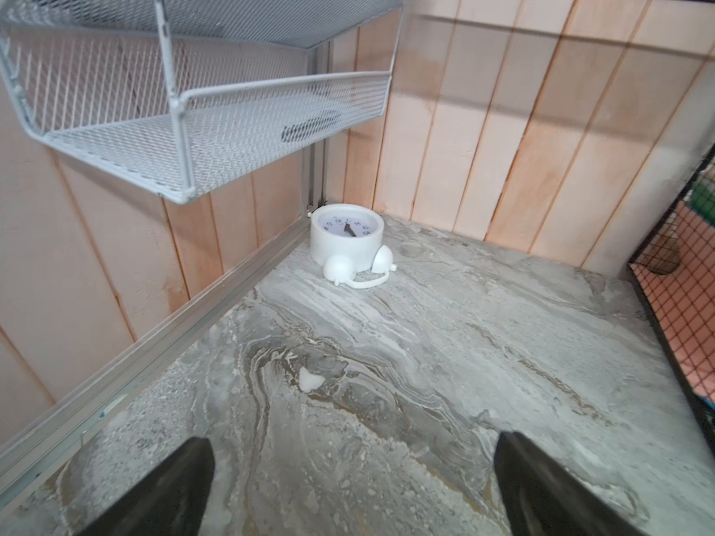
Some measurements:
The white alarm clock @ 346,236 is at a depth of 33 cm.
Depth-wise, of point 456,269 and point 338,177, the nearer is point 456,269.
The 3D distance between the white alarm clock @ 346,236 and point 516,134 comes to 27 cm.
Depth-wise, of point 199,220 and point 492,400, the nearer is point 492,400.
